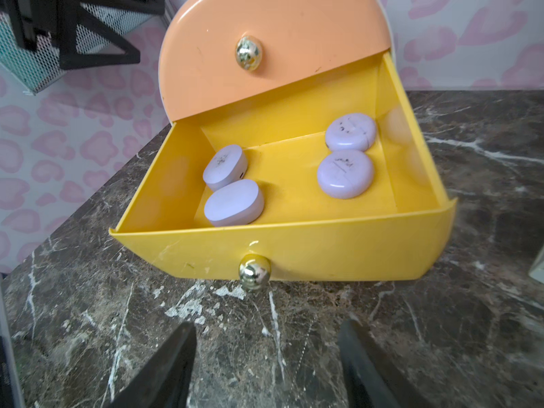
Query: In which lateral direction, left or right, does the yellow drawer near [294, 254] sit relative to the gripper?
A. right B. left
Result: A
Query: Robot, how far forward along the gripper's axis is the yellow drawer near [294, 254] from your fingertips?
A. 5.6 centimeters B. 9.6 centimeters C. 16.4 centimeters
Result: A
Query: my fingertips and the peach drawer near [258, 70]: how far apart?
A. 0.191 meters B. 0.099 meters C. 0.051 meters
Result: A
